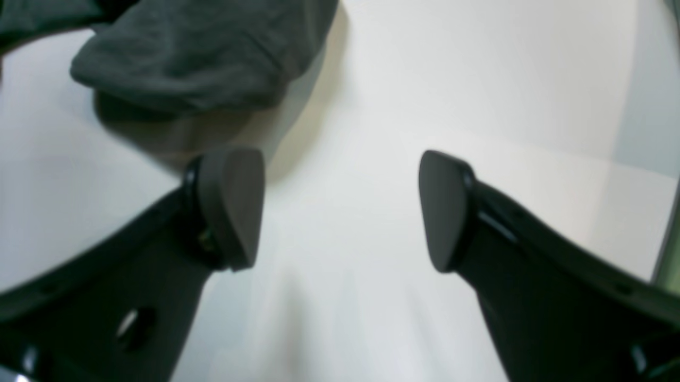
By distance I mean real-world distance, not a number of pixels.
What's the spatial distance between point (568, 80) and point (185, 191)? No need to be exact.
31 centimetres
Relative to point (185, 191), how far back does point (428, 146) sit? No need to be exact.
14 centimetres
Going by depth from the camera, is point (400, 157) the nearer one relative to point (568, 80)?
Yes
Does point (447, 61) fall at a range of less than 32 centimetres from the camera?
Yes
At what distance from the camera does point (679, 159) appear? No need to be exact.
28 centimetres
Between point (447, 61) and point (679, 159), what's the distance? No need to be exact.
27 centimetres
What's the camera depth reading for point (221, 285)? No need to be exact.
17 centimetres
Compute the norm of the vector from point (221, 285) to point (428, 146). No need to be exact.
17 centimetres
